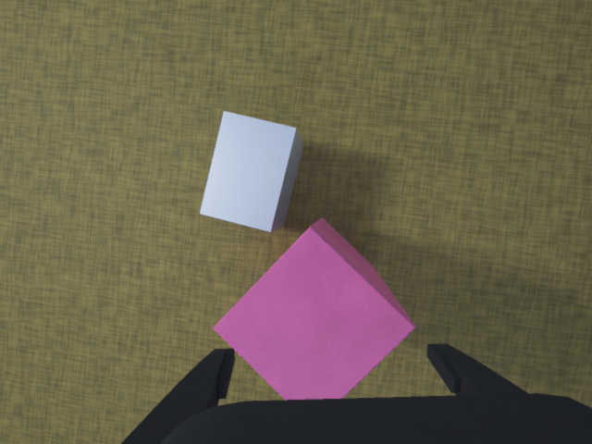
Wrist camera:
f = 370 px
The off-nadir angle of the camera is 6 degrees.
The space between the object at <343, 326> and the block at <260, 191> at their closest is 2.0 cm.
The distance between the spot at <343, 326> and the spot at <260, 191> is 14.1 cm.
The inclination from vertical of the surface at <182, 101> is 90 degrees.
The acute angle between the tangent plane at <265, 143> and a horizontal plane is 0 degrees.
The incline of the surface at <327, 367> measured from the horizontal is 0 degrees.
